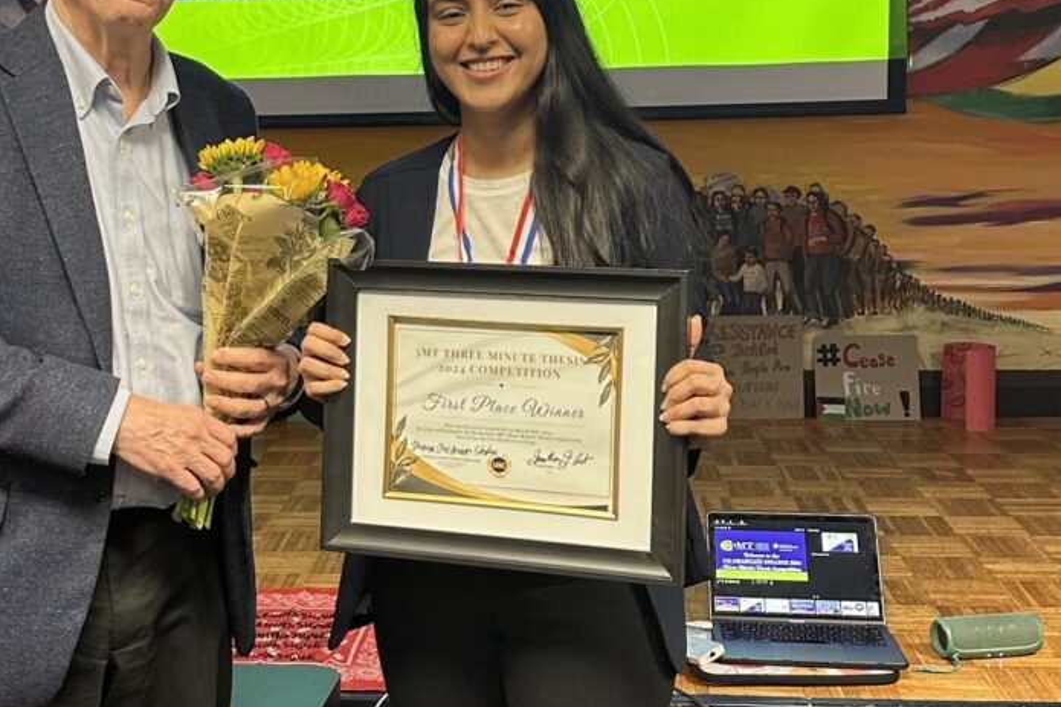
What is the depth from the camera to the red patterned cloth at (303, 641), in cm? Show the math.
Edge pixels: (256, 622), (379, 660)
Real size across the line of sight ≈ 30.9 cm
Size in pixels = sqrt((379 - 256)^2 + (660 - 622)^2) = 129 px
Focal length ≈ 1240 px
Distance from the camera = focal length * real size / size in pixels = 1240 * 30.9 / 129 = 297.0 cm
